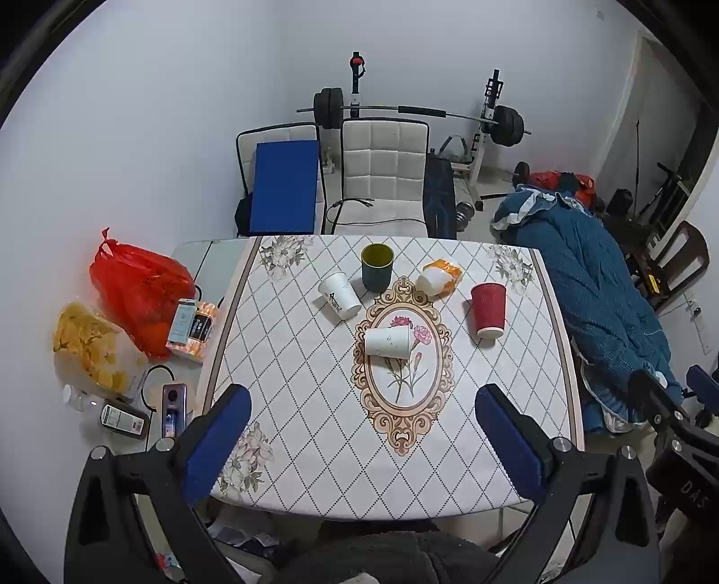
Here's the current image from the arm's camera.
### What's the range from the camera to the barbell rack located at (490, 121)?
151.5 cm

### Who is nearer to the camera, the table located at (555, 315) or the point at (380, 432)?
the point at (380, 432)

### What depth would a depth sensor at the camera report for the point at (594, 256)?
115.0 cm

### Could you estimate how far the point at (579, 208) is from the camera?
147.7 cm

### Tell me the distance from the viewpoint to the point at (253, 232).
112.7 cm

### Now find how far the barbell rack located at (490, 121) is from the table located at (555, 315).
167.6 cm

